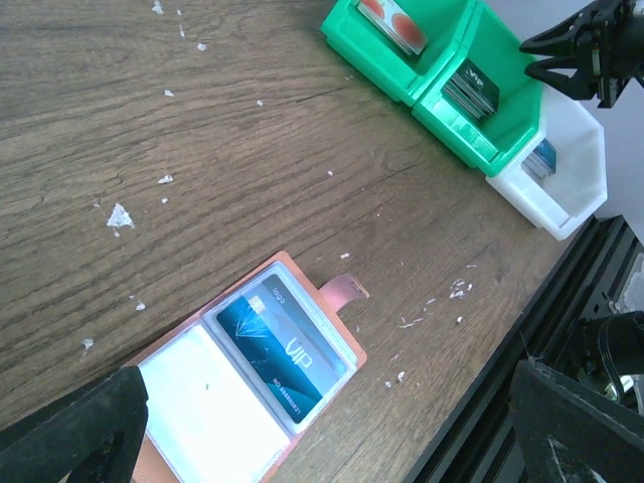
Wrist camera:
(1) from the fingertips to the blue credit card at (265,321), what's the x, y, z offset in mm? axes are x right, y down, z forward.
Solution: [-41, 16, 164]
